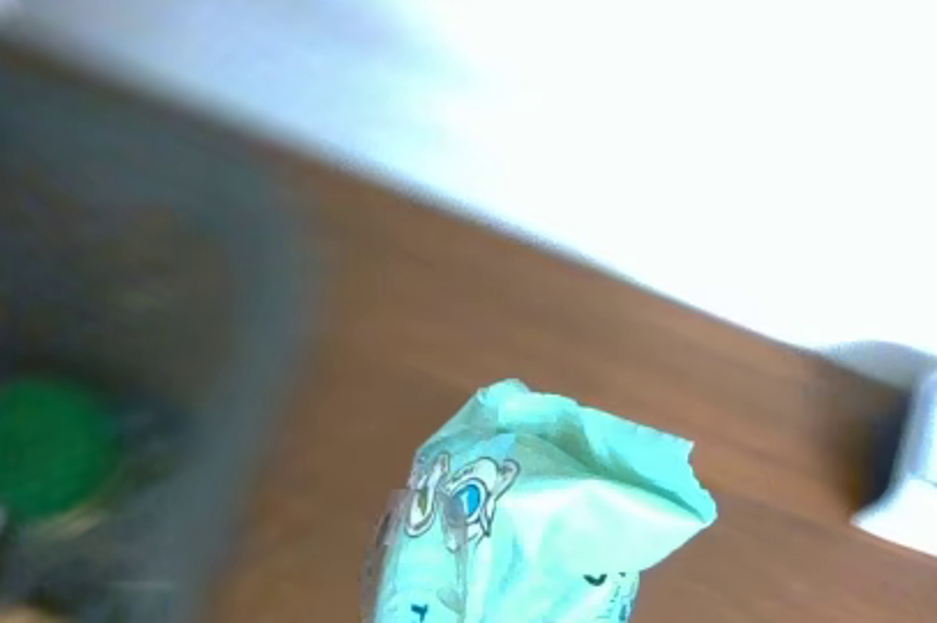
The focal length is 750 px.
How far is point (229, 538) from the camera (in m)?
0.485
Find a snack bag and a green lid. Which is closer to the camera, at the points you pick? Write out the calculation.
Snack bag: pixel (552, 499), depth ≈ 10.9 cm
Green lid: pixel (40, 428), depth ≈ 36.7 cm
Comparison: 10.9 < 36.7
Closer: snack bag
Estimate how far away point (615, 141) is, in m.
0.512
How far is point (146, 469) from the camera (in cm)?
45.5
